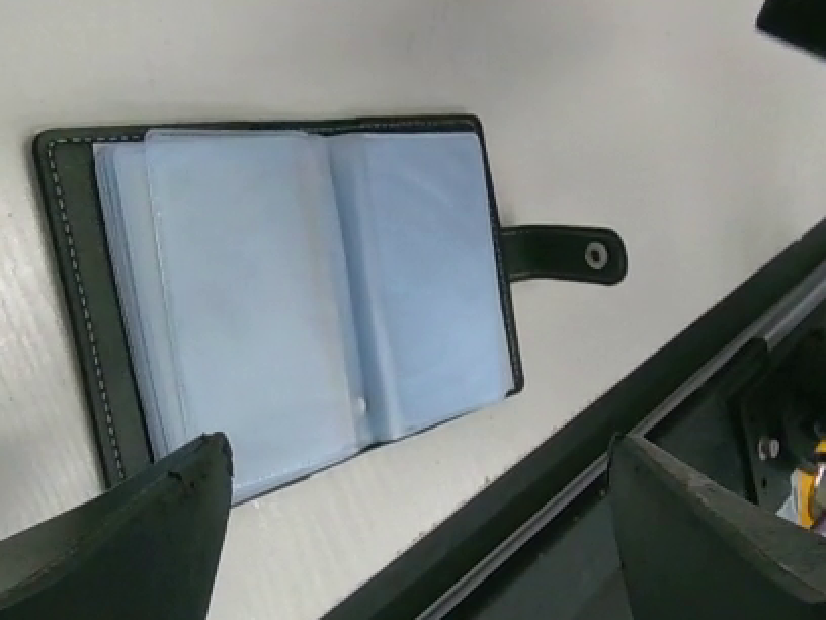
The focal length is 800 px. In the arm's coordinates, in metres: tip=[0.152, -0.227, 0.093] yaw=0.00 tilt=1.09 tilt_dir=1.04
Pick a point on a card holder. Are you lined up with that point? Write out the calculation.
Card holder: pixel (67, 155)
Spot straight below the gripper: (202, 422)
Error right in the picture ≈ -0.033 m
Error up in the picture ≈ 0.065 m
Picture right, in the arm's axes = (cos(yaw), sin(yaw)) = (cos(0.00), sin(0.00)) = (1.000, 0.000)
Picture up, in the arm's axes = (-sin(yaw), cos(yaw)) = (0.000, 1.000)
Move = error right * picture right + error up * picture up = -0.033 * (1.000, 0.000) + 0.065 * (0.000, 1.000) = (-0.033, 0.065) m
Target = tip + move = (0.152, -0.227) + (-0.033, 0.065) = (0.119, -0.162) m
Distance to move = sqrt((-0.033)^2 + 0.065^2) = 0.073 m
Lined up (within 0.02 m)? 0.073 >= 0.02, so no
